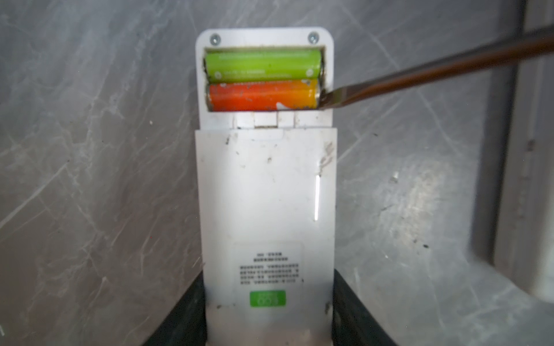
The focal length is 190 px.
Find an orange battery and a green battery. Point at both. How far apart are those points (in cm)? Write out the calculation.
Orange battery: pixel (280, 95), depth ≈ 7.5 cm
Green battery: pixel (235, 66), depth ≈ 7.5 cm
Offset in the image plane ≈ 2.0 cm
Depth offset = 7.5 - 7.5 = 0.0 cm
Distance = √(offset in the image plane² + depth offset²) = √(2.0² + 0.0²) = 2.0 cm
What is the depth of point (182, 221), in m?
0.108
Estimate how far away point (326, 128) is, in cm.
7.5
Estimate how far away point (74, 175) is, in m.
0.116
